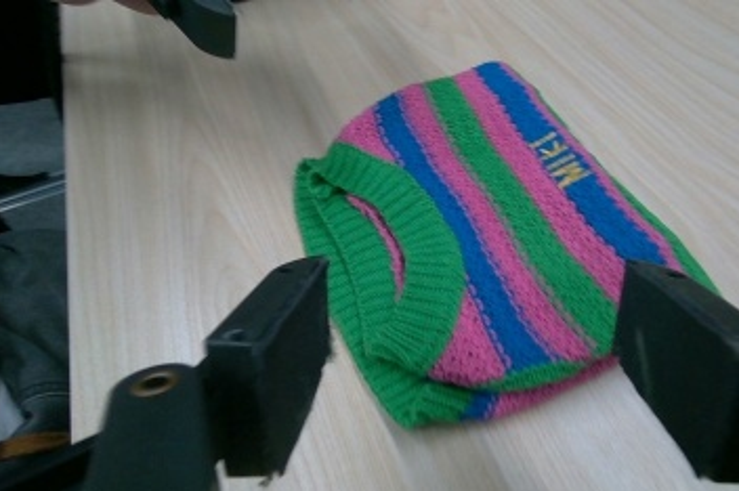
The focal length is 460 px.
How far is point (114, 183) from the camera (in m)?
0.248
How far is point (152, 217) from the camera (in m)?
0.232
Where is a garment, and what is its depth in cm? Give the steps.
Location: (498, 221)
Opposite edges: (343, 336), (595, 161)
Apparent size = √((595 - 343)² + (336 - 161)²) = 307 px
True size ≈ 13.0 cm
Depth = focal length × true size / apparent size = 460 × 13.0 / 307 = 19.5 cm
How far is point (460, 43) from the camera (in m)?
0.300
